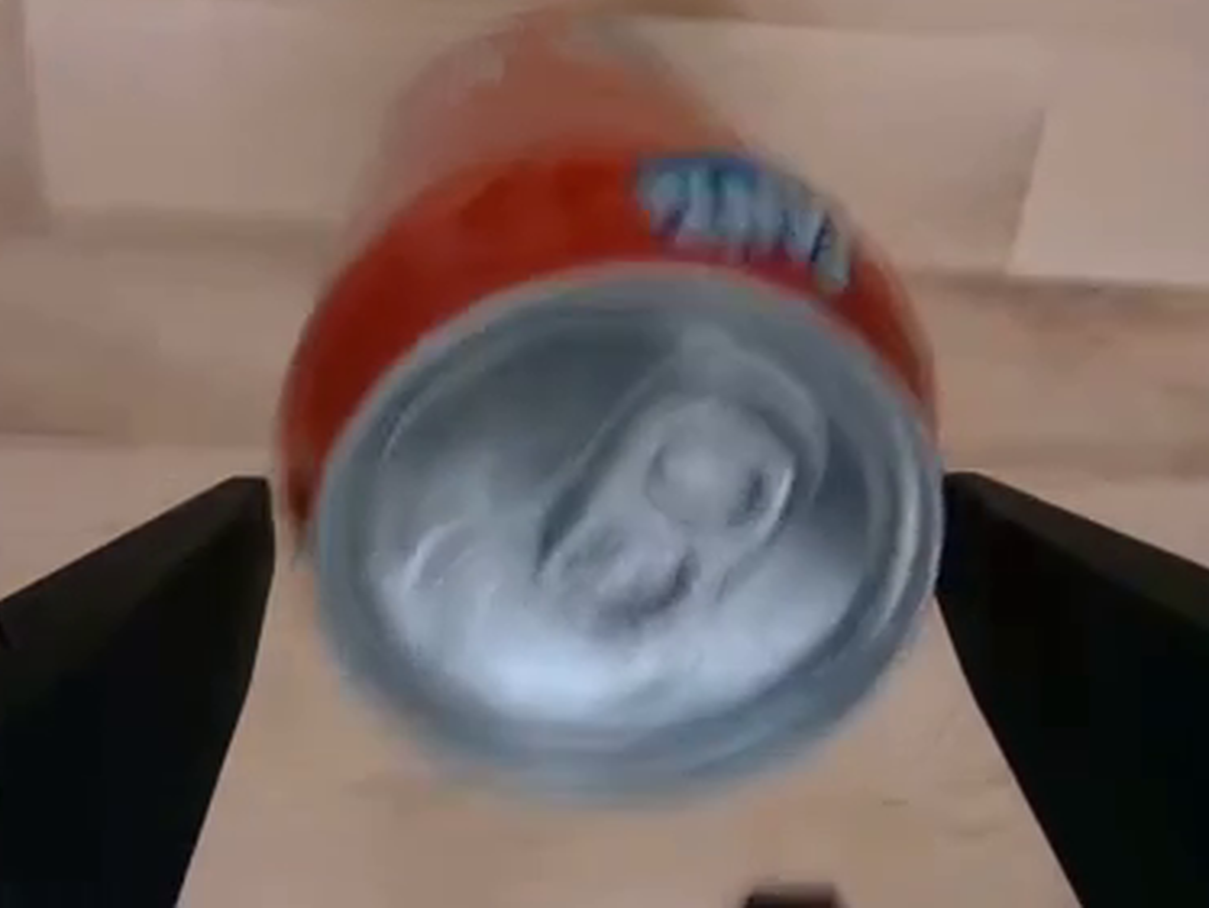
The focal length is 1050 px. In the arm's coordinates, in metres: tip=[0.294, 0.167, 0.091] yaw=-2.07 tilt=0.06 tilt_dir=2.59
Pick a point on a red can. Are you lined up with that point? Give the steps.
Red can: pixel (602, 557)
Going straight down, the gripper lands at: (614, 513)
Error right in the picture ≈ -0.003 m
Error up in the picture ≈ 0.009 m, after correcting for the viewing angle (in raw pixels, the point is below the landing spot)
Picture right, in the arm's axes = (cos(yaw), sin(yaw)) = (cos(-2.07), sin(-2.07)) = (-0.479, -0.878)
Picture up, in the arm's axes = (-sin(yaw), cos(yaw)) = (0.878, -0.479)
Move = error right × picture right + error up × picture up = -0.003 × (-0.479, -0.878) + 0.009 × (0.878, -0.479) = (0.009, -0.002) m
Goal = tip + move = (0.294, 0.167) + (0.009, -0.002) = (0.303, 0.165) m
Length of the move = √(0.009² + (-0.002)²) = 0.009 m
Lined up (within 0.02 m)? 0.009 < 0.02, so yes
